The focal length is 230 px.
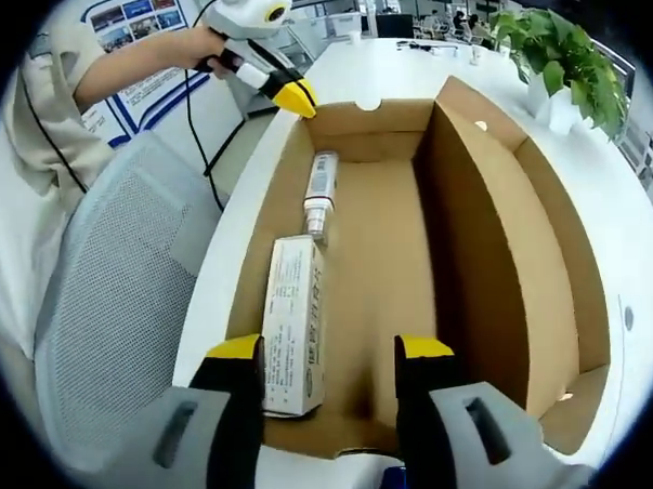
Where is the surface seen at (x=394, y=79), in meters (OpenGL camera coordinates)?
(0.175, 0.425, -0.456)

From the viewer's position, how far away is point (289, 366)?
0.374 feet

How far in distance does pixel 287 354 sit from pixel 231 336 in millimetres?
33

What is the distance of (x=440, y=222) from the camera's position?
206mm

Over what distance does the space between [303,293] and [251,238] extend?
4.8 cm

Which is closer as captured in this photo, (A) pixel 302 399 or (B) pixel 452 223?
(A) pixel 302 399

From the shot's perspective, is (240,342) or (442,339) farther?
(442,339)

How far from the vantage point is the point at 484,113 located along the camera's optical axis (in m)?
0.191

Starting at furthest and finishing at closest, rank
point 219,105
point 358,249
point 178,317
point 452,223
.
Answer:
point 219,105 > point 178,317 > point 358,249 > point 452,223

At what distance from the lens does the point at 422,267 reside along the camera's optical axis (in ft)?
0.634

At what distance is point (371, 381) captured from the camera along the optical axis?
5.98 inches

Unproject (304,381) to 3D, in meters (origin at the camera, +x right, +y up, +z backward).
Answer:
(-0.012, -0.078, -0.112)

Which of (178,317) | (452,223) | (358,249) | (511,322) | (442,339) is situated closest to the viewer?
(511,322)

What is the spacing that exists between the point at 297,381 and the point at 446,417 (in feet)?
0.285

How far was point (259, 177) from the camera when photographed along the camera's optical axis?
31.2 cm

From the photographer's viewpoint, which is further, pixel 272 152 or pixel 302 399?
pixel 272 152

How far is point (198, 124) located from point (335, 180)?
1954mm

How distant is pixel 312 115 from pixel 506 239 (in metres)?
0.218

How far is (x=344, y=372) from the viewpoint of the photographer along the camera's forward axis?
160 mm

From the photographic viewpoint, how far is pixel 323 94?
1.481ft

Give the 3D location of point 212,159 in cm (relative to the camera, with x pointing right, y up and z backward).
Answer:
(-105.3, 77.8, -181.4)

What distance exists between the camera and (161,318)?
0.231m

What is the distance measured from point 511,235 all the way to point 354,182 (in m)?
0.192
